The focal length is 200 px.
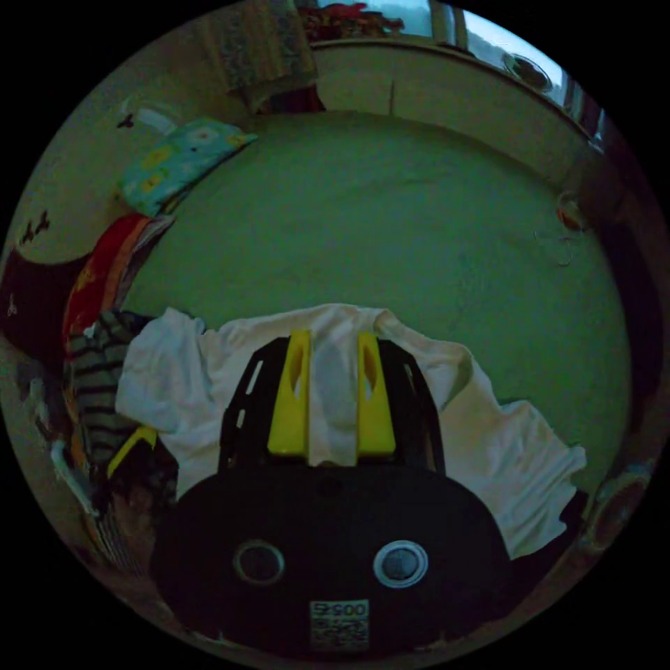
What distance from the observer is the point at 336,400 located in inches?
10.21

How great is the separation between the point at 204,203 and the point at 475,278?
817 mm

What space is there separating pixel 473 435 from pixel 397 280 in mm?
276

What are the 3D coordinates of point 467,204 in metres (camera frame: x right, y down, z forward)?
(0.348, -0.360, 0.375)

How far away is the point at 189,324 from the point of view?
1.026ft

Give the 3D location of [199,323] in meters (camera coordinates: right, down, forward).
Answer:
(-0.265, -0.033, 0.326)

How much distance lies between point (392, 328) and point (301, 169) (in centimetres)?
56.3

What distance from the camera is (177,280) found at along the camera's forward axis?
1.255ft

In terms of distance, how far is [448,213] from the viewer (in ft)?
1.20

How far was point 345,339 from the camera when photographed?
0.28 meters

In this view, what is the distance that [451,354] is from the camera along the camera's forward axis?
0.25 metres

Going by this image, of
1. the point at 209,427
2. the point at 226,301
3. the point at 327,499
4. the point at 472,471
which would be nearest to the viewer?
the point at 327,499

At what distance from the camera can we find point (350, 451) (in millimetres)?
224

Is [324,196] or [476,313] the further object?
[324,196]

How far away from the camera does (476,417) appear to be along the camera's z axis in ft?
0.75

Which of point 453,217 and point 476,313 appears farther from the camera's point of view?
point 453,217

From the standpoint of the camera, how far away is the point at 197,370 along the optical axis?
0.28 meters

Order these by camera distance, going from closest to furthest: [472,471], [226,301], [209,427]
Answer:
[472,471], [209,427], [226,301]

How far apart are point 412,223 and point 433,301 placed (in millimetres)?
193

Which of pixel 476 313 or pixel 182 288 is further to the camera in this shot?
pixel 182 288

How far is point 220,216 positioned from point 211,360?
427 millimetres

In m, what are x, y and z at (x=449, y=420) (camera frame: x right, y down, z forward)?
(0.158, 0.112, 0.234)

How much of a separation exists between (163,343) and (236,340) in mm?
140
